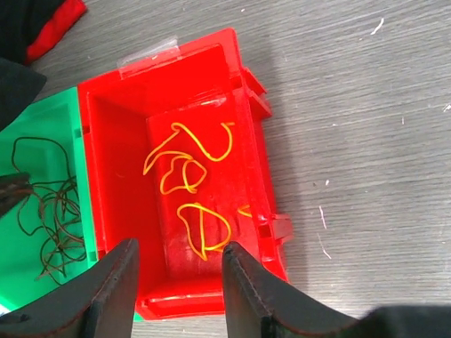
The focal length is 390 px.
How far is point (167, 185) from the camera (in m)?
0.327
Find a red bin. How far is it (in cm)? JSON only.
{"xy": [191, 88], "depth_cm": 28.9}
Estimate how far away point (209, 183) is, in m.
0.311
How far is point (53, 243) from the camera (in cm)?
37.1
